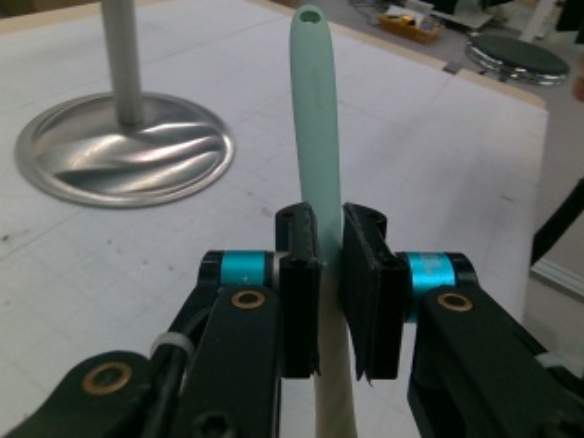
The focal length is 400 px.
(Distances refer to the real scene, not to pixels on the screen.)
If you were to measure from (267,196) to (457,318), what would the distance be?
0.211m

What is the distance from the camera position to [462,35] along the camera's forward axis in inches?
124.21

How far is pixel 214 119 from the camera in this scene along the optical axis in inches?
12.74

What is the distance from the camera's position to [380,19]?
2.805m

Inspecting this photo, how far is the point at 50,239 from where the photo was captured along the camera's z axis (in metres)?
0.212

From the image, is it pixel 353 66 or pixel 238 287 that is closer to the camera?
pixel 238 287

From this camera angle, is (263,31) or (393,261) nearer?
(393,261)

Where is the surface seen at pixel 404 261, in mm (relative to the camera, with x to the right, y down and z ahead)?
(21, 8, 76)

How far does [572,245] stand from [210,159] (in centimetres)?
150.7

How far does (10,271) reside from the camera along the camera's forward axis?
194mm

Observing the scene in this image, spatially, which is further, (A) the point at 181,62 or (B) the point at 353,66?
(B) the point at 353,66

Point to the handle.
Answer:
[314,117]

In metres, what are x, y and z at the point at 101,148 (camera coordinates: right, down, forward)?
(-0.127, -0.047, 0.260)

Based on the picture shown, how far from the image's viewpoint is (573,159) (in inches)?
71.24

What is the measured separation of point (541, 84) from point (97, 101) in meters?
1.331

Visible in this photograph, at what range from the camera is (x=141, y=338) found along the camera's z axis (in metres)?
0.180

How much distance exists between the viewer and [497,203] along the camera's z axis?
313 millimetres

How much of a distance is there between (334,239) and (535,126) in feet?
1.447
